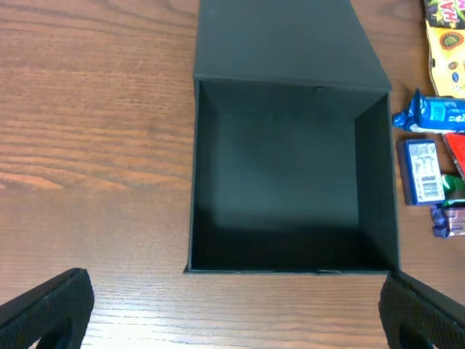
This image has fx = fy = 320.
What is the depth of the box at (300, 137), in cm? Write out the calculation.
Real size ≈ 21.0 cm
Endpoints: (196, 137), (390, 137)
Size in pixels = 390 - 196 = 194 px
Depth = focal length · real size / size in pixels = 320 · 21.0 / 194 = 34.6 cm
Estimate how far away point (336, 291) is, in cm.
35.5
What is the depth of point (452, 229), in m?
0.36
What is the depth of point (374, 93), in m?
0.32
